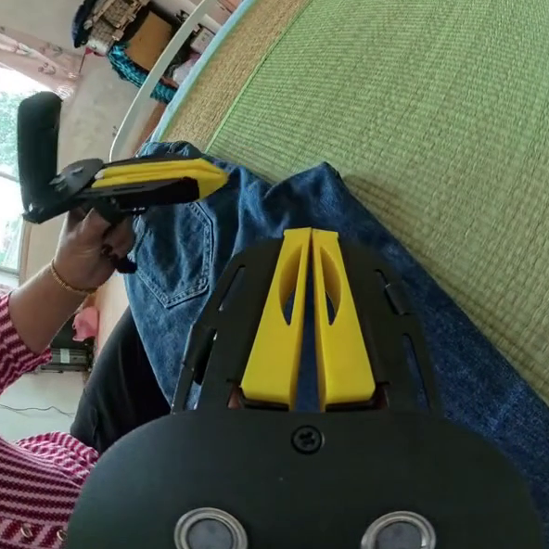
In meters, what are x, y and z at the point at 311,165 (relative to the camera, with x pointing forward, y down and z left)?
(0.280, -0.124, -0.040)

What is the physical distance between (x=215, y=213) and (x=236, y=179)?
0.053m

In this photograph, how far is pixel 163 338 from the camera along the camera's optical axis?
367mm

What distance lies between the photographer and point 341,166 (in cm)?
25.3

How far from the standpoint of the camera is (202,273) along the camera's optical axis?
1.131ft

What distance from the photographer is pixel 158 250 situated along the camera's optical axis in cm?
40.6

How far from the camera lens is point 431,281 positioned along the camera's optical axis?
17.7 centimetres

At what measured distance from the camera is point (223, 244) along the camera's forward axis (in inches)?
12.74

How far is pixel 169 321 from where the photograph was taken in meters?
0.369

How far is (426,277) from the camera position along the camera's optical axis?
0.591 feet

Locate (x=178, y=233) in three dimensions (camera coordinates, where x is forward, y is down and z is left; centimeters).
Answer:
(39.0, -6.1, 15.0)

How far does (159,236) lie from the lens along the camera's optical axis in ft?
1.342

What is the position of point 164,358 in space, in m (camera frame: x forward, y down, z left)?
(0.358, 0.122, 0.160)
